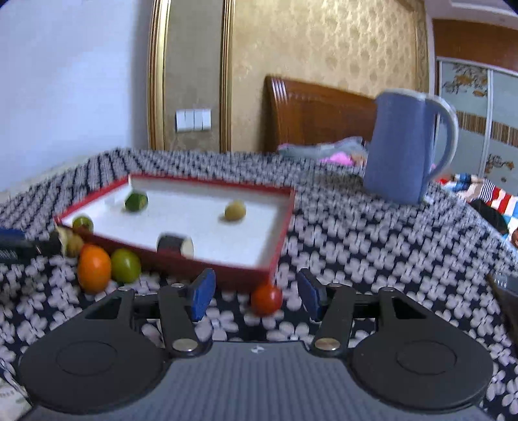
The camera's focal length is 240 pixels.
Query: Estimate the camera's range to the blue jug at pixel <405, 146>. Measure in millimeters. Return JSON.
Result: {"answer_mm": 395}
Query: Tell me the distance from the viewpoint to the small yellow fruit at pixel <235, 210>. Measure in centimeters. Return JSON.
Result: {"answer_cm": 32.1}
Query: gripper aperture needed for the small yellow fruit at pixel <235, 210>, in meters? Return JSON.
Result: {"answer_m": 0.030}
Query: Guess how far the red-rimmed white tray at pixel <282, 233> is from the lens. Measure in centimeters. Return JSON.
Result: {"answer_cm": 25.1}
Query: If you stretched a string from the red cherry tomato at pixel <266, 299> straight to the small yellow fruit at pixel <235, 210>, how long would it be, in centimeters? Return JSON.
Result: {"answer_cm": 15.7}
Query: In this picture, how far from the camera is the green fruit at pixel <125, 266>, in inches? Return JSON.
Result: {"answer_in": 8.0}
